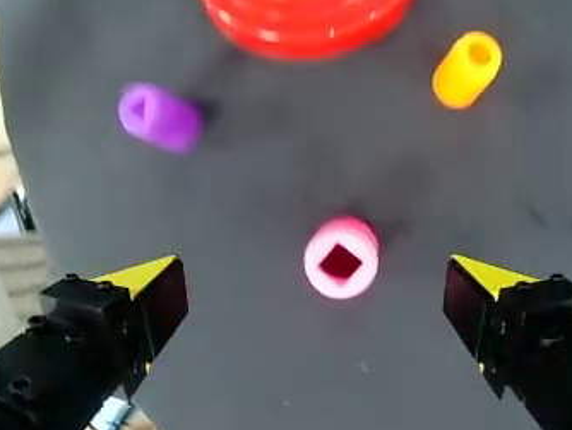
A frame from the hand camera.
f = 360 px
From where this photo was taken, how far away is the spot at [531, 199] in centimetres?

19.6

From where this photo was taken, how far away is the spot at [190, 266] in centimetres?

24.7

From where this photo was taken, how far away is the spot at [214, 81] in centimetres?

23.9

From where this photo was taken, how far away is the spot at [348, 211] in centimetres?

22.2

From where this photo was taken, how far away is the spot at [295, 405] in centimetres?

23.6

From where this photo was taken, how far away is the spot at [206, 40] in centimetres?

23.9

